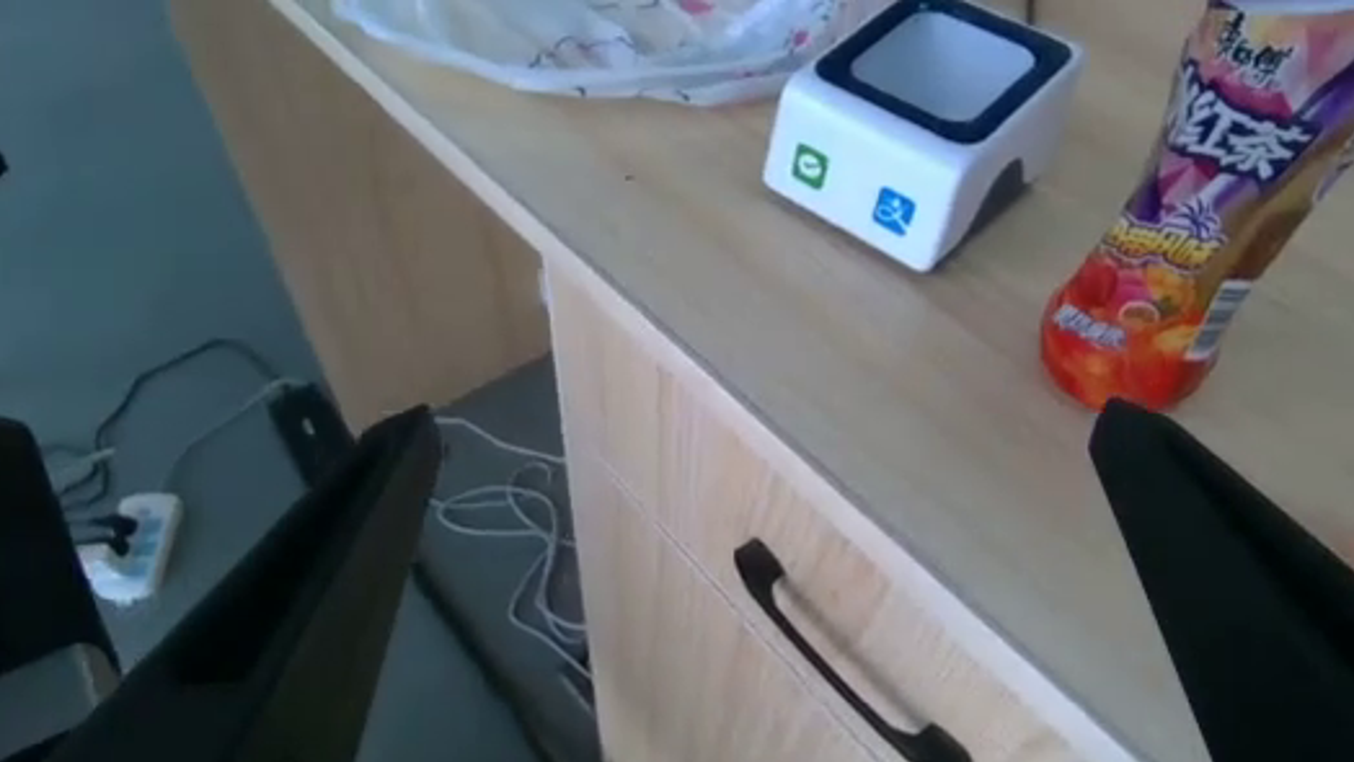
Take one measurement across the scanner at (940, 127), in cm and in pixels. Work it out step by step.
Physical span ≈ 11.3 cm
Edge pixels: (820, 60), (1031, 179)
Apparent span = √((1031 - 820)² + (179 - 60)²) = 242 px
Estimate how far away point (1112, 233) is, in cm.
28.9
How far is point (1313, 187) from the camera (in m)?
0.246
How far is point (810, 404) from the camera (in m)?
0.344
